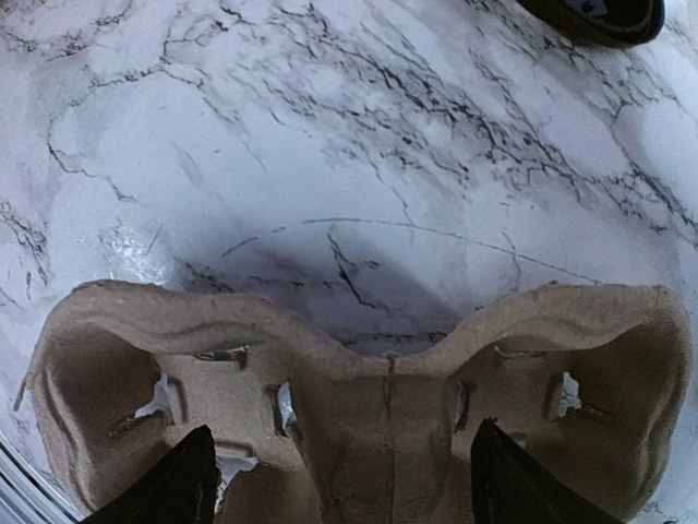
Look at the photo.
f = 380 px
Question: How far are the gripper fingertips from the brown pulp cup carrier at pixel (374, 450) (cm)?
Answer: ~1.3 cm.

